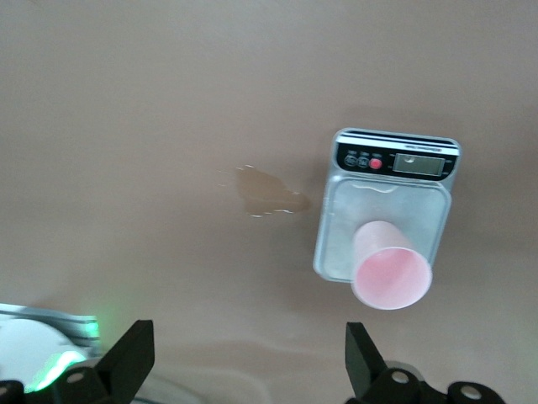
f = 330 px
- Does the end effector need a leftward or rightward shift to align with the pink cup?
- Right.
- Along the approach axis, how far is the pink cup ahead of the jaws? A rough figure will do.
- ~17 cm.
